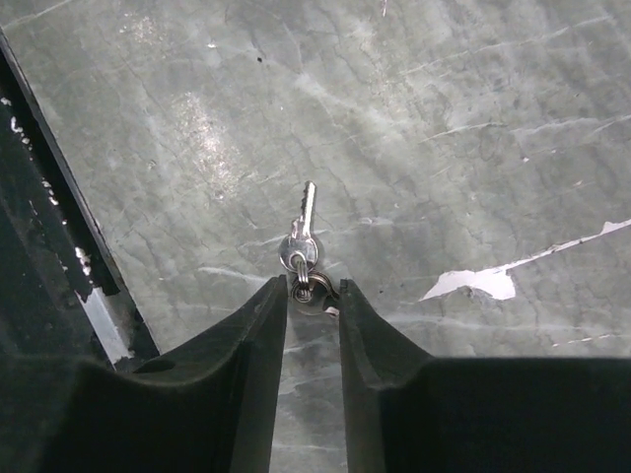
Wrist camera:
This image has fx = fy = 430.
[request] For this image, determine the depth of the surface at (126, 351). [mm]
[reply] About 169 millimetres.
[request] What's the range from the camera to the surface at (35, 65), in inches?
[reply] It's roughly 6.0 inches from the lens.
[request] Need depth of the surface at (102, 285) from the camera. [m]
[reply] Its depth is about 0.166 metres.
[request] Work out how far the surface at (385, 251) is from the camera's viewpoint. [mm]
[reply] 152 millimetres.
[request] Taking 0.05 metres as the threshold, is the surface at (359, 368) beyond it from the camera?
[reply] yep
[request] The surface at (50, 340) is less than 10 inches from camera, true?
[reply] yep
